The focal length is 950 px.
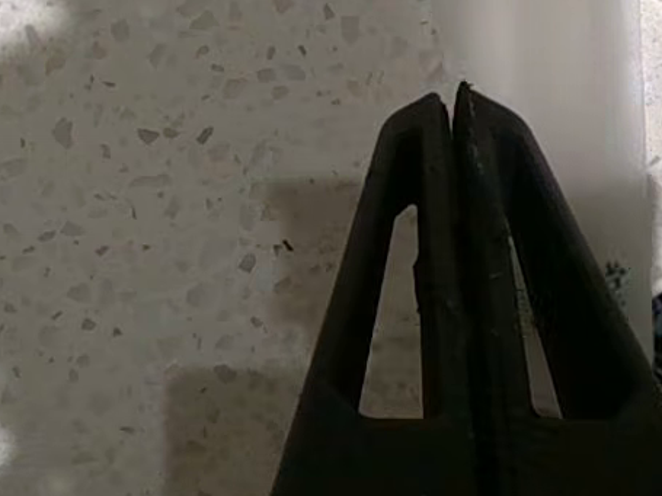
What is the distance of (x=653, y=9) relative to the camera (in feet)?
0.519

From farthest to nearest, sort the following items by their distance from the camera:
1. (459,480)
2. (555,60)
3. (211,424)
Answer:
1. (211,424)
2. (555,60)
3. (459,480)

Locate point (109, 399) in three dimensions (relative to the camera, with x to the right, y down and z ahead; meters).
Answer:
(-0.040, 0.027, 0.177)

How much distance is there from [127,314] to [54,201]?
24 millimetres

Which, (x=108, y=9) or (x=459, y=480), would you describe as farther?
(x=108, y=9)

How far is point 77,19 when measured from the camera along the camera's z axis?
6.10 inches

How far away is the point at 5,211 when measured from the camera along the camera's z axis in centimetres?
16.5

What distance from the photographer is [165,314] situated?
0.173 meters

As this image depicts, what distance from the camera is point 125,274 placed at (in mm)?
170

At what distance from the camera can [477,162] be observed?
4.41 inches

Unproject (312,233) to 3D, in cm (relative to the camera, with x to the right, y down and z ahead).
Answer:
(-0.3, -0.3, 16.9)

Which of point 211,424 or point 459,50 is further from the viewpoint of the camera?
point 211,424

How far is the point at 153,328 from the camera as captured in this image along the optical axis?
6.82 inches

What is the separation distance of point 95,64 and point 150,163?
0.062 ft

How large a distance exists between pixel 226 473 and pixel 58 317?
4.3 centimetres

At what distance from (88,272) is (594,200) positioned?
8.9cm

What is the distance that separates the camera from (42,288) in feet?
0.557

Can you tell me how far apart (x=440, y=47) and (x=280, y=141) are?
0.032 m

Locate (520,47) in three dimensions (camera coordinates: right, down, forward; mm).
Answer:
(31, -33, 150)

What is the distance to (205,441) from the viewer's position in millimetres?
181

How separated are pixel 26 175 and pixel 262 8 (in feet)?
0.162

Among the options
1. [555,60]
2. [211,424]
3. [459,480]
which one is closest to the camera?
[459,480]

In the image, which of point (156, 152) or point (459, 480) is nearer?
point (459, 480)
